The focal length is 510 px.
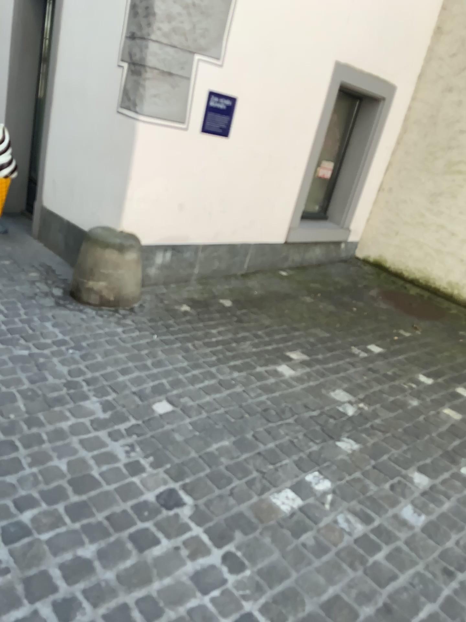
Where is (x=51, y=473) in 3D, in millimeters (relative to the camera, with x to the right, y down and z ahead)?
(-683, 613, 1889)

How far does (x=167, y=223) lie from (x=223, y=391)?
1523mm

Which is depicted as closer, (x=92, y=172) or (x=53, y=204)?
(x=92, y=172)

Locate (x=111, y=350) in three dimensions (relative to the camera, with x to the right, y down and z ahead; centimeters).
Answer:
(-69, 23, 286)

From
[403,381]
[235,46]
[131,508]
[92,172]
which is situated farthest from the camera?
[92,172]

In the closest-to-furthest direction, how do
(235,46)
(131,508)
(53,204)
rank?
1. (131,508)
2. (235,46)
3. (53,204)

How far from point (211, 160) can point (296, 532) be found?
2.73m

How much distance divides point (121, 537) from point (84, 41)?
3554 mm

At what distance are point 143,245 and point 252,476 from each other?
2.01 meters

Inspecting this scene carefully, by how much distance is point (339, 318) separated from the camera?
4.05m

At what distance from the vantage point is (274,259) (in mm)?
4941

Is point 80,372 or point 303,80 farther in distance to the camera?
point 303,80

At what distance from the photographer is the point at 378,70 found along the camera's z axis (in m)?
4.72

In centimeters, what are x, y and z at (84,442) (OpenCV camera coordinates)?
(-62, 55, 209)

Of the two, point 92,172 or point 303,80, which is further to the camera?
point 303,80

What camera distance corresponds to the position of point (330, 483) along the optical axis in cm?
211

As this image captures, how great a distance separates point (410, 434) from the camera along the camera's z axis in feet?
8.46

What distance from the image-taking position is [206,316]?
3.55 m

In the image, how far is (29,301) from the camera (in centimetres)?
331

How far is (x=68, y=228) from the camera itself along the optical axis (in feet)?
13.9

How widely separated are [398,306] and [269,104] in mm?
2127

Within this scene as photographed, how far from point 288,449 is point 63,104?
11.2 feet

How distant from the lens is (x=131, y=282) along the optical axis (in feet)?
11.2
